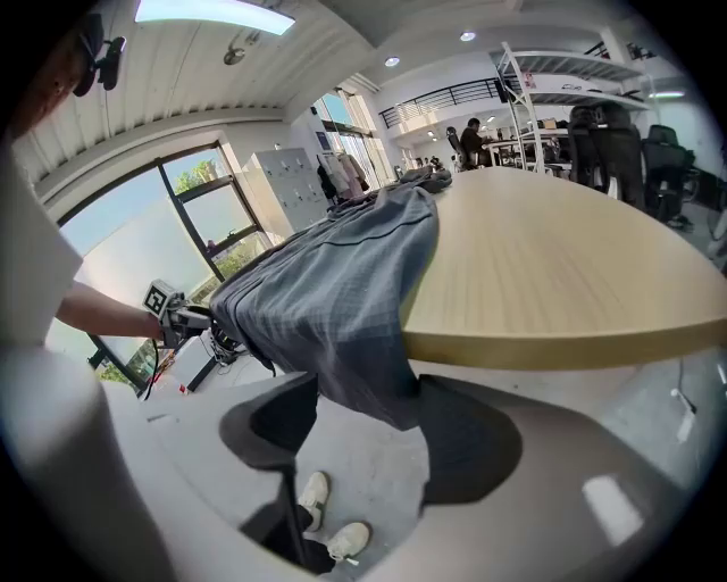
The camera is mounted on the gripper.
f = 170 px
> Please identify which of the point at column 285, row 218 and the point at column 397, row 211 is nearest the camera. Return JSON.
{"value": "point at column 397, row 211"}
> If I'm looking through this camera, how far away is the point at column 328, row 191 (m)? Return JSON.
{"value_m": 2.94}
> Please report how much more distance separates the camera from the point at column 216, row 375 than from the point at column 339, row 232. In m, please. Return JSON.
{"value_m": 1.15}
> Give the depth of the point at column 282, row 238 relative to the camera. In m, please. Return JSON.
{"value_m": 2.27}
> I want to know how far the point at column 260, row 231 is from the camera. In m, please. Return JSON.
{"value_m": 2.34}
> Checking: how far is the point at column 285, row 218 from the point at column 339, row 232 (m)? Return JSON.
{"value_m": 2.22}
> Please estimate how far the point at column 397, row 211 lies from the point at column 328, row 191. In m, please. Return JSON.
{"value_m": 3.34}
